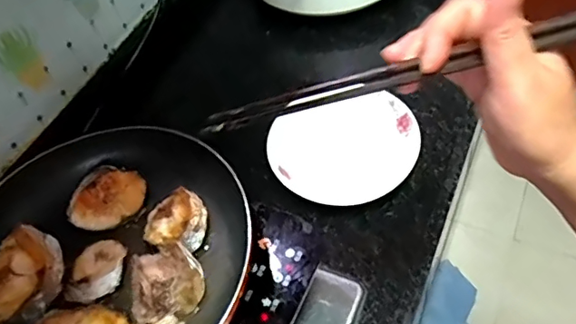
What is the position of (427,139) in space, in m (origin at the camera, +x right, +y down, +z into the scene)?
(0.187, -0.030, 0.688)

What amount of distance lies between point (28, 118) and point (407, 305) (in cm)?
54.9

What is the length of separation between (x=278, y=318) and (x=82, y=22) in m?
0.521

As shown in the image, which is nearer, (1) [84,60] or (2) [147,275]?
(2) [147,275]

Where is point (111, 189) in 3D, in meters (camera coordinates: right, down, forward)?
(-0.182, 0.028, 0.549)

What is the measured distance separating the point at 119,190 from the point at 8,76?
0.856 feet

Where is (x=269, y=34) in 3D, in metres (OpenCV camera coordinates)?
(-0.030, -0.215, 0.871)

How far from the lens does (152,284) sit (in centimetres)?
48.0

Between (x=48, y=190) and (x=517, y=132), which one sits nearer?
(x=517, y=132)

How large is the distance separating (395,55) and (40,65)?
22.24 inches

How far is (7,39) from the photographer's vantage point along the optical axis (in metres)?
0.660

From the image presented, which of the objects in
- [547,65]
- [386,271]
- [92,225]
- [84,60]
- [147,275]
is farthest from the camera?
[84,60]

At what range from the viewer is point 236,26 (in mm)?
894

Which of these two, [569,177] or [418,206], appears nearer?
[569,177]

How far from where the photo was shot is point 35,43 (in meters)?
0.696

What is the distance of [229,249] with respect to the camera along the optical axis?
1.671 ft

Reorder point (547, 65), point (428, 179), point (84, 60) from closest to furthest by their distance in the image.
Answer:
point (547, 65)
point (428, 179)
point (84, 60)

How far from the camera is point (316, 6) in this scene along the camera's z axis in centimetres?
79.9

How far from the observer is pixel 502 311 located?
122.0 centimetres

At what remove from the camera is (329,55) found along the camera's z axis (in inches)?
32.94

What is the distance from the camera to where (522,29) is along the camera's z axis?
0.258 metres

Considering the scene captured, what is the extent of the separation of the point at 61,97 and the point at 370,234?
478mm

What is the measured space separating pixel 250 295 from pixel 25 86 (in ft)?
1.438
